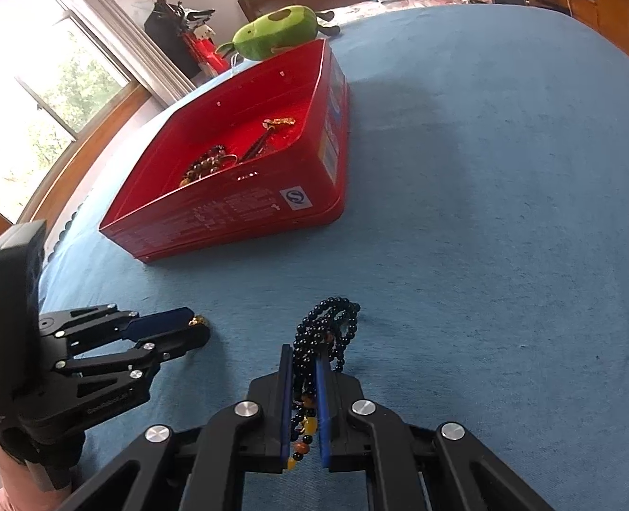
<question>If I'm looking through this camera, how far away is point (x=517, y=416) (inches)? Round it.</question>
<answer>4</answer>
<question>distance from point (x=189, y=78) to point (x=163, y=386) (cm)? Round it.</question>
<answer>246</answer>
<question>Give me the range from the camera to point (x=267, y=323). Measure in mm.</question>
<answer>182</answer>
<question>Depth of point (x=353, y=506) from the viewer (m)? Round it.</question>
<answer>0.10</answer>
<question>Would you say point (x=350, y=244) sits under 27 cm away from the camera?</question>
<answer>Yes</answer>
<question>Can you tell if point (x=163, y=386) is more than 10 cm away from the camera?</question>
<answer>Yes</answer>
